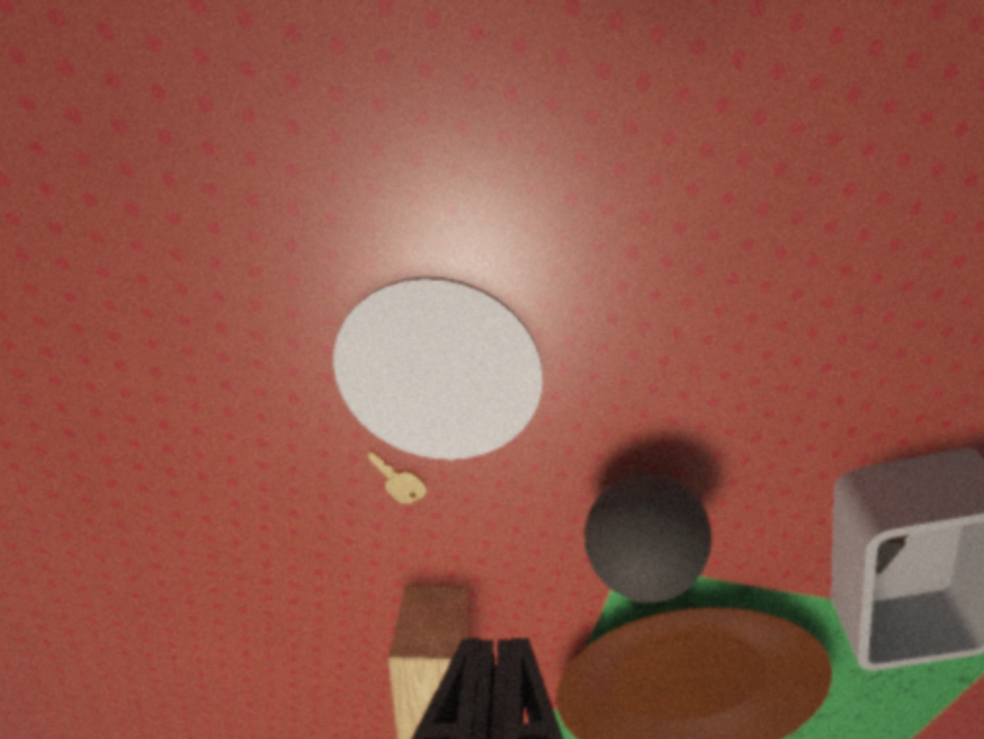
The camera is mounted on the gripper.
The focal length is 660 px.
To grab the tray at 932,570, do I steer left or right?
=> right
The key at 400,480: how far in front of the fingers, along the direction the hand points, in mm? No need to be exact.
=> 203mm
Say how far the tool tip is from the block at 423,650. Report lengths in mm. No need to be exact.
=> 262mm
